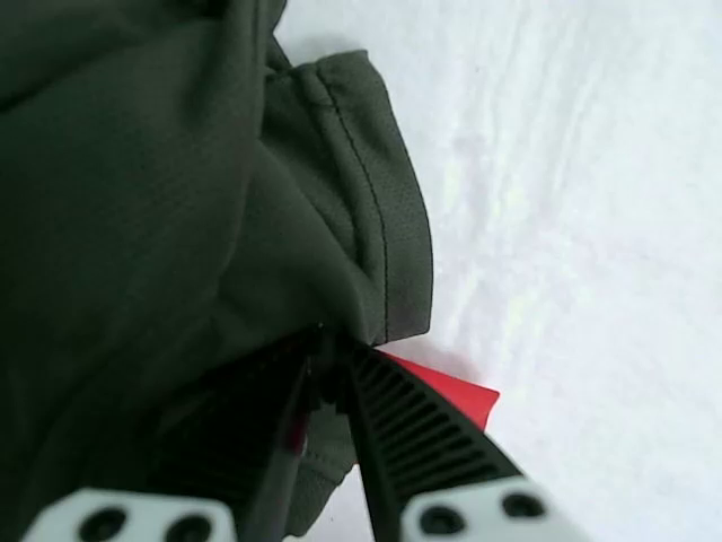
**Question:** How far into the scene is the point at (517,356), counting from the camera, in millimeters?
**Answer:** Approximately 167 mm

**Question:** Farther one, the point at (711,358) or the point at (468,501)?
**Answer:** The point at (711,358)

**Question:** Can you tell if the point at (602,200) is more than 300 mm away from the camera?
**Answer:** No

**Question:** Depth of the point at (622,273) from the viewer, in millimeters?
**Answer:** Approximately 157 mm

